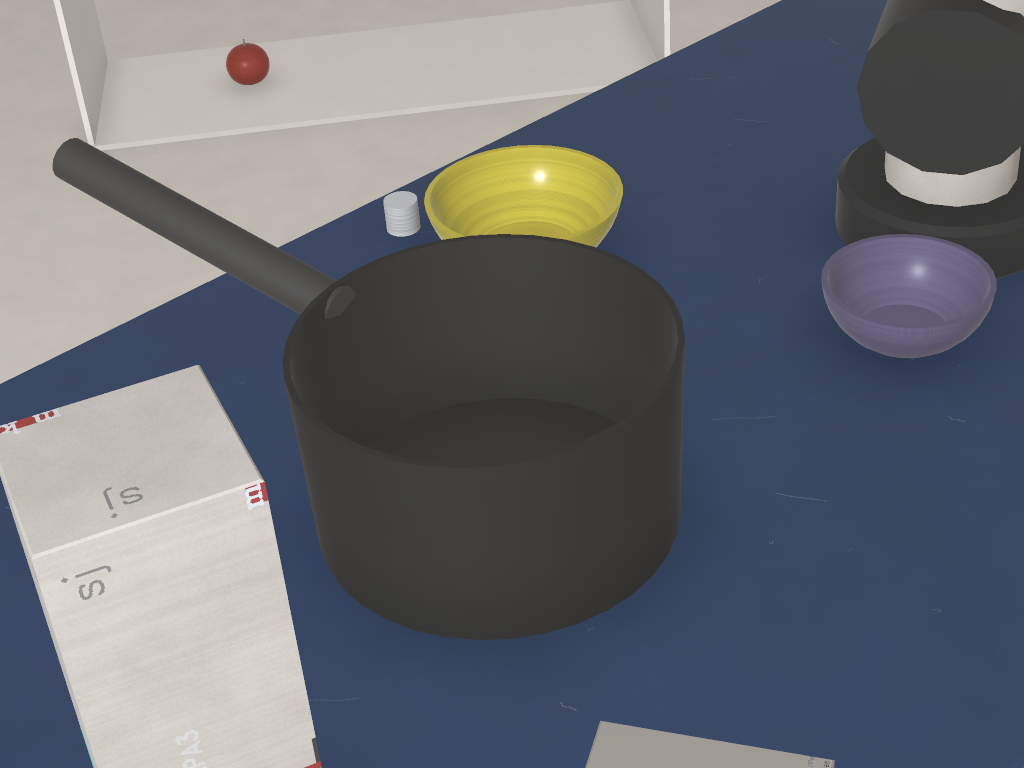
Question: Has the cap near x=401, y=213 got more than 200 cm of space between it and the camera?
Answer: no

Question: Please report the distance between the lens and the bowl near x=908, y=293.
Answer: roughly 87.9 cm

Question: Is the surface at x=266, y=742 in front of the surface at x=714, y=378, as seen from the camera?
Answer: yes

